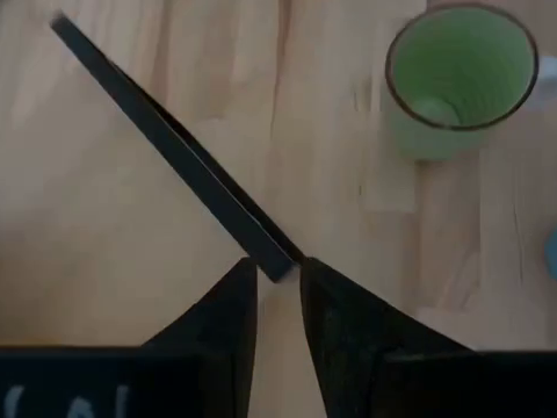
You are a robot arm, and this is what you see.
The thin black bar seen at x=176, y=157 is positioned to the gripper's left.
The forward distance from the fingertips along the tool axis to the thin black bar seen at x=176, y=157 is 0.091 m.
